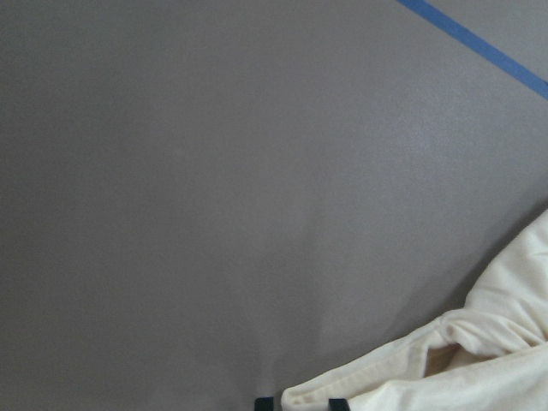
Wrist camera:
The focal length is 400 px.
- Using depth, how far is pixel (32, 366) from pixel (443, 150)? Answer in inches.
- The distance is about 8.2 in.
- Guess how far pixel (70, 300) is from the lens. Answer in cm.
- Approximately 15.7 cm.
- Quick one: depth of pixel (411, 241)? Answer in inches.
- 7.6 in, roughly.
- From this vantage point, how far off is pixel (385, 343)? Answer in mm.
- Depth: 185 mm.
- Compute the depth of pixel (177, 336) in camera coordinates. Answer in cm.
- 16.4 cm from the camera.
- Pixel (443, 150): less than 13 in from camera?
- Yes.
